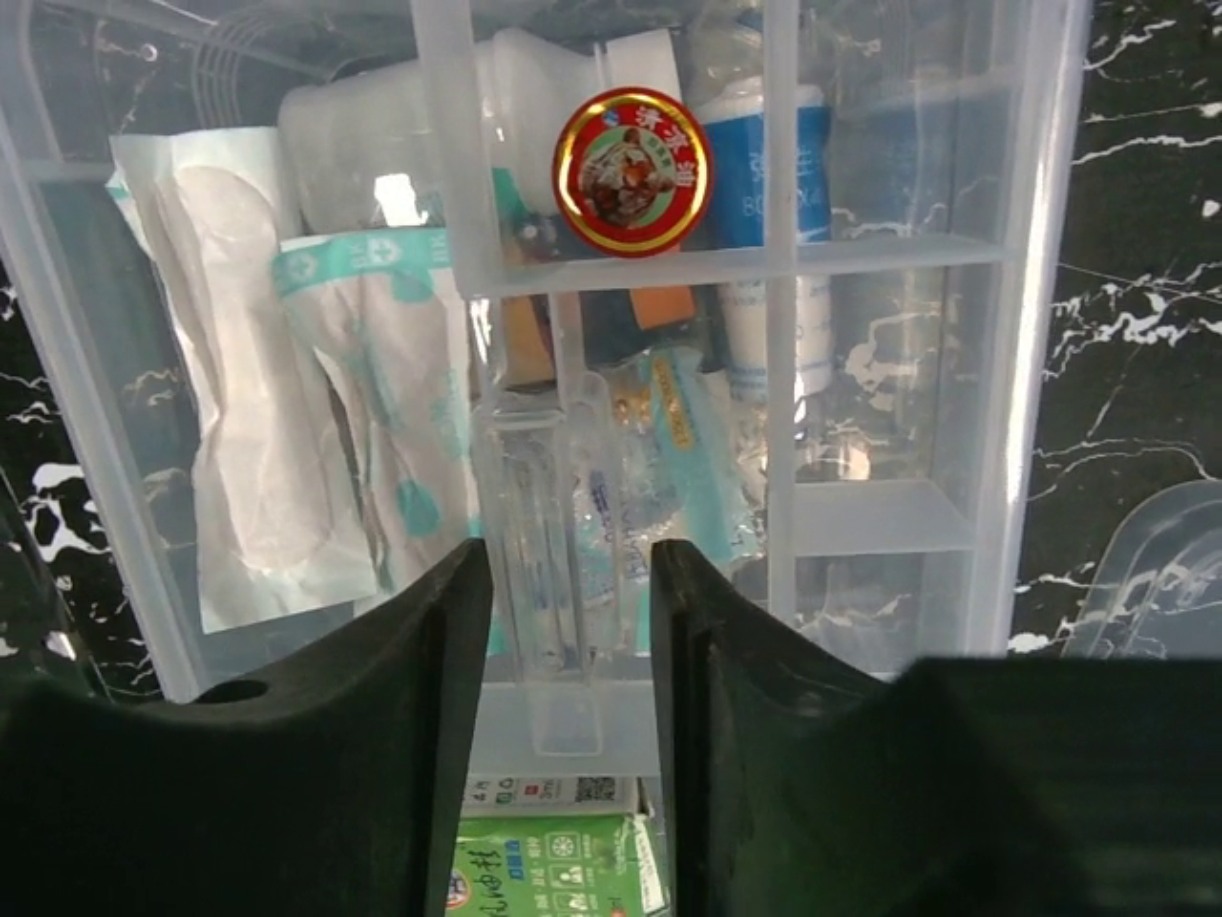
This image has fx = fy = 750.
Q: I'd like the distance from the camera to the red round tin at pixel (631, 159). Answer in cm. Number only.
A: 11.7
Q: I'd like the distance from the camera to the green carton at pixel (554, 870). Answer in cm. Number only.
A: 15.6
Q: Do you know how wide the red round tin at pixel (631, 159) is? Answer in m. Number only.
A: 0.025
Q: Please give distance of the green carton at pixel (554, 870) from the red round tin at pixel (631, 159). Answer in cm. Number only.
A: 13.9
